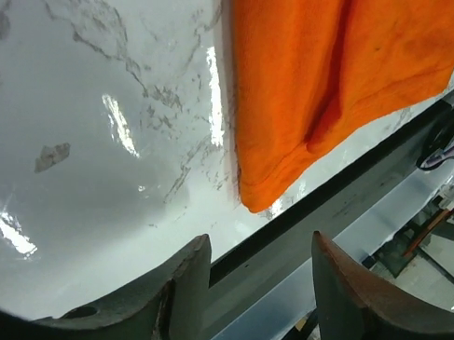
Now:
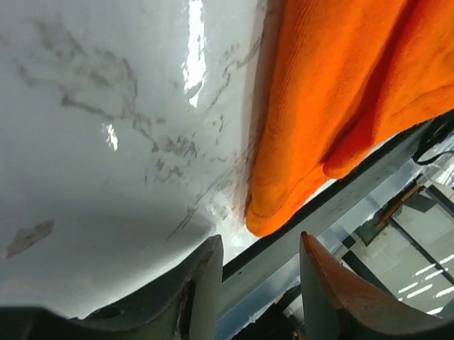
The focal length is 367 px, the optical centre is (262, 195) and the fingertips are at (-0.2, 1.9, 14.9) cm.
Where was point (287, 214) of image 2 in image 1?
[277, 188]
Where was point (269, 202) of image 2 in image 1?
[255, 169]
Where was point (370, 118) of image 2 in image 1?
[338, 95]
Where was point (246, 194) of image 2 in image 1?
[236, 165]
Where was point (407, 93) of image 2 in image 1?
[376, 77]
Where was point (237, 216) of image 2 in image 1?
[231, 190]
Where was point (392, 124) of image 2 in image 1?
[367, 107]
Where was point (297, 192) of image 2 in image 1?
[285, 168]
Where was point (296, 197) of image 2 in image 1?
[284, 174]
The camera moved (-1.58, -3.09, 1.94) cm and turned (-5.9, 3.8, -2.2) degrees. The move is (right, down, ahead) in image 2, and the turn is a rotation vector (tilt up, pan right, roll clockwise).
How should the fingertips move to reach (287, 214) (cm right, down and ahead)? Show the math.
Same point in image 1: (277, 188)
Lens distortion: small
With the camera's turn undone = (277, 188) rotated by (5.9, -3.8, 2.2) degrees = (254, 150)
Parallax in y = 150 − 214 = -64 px
Pixels from centre = 150 − 195 = -45 px
Depth = (focal length × move down − pixels from centre × move ahead) ÷ parallax = (367 × (-3.09) − (-45) × 1.94) ÷ (-64) = (-1134.03 − (-87.3)) ÷ (-64) = -1046.73 ÷ (-64) = 16.4 cm
Right of the camera = (x − centre x) × depth ÷ focal length = (287 − 262) × 16.4 ÷ 367 = 1.1 cm
Down from the camera = (y − centre y) × depth ÷ focal length = (214 − 195) × 16.4 ÷ 367 = 0.8 cm
Offset = (right, down, depth) − fingertips = (1.1, 0.8, 16.4) − (-0.2, 1.9, 14.9) = (1.3, -1.1, 1.5) cm
Is that point where the fingertips would close? no
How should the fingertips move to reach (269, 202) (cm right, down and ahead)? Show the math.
Same point in image 1: (255, 169)
Lens distortion: small
With the camera's turn undone = (255, 169) rotated by (5.9, -3.8, 2.2) degrees = (232, 130)
Parallax in y = 130 − 202 = -72 px
Pixels from centre = 130 − 195 = -65 px
Depth = (focal length × move down − pixels from centre × move ahead) ÷ parallax = (367 × (-3.09) − (-65) × 1.94) ÷ (-72) = (-1134.03 − (-126.1)) ÷ (-72) = -1007.93 ÷ (-72) = 14.0 cm
Right of the camera = (x − centre x) × depth ÷ focal length = (269 − 262) × 14.0 ÷ 367 = 0.3 cm
Down from the camera = (y − centre y) × depth ÷ focal length = (202 − 195) × 14.0 ÷ 367 = 0.3 cm
Offset = (right, down, depth) − fingertips = (0.3, 0.3, 14.0) − (-0.2, 1.9, 14.9) = (0.5, -1.6, -0.9) cm
Is that point where the fingertips would close? maybe
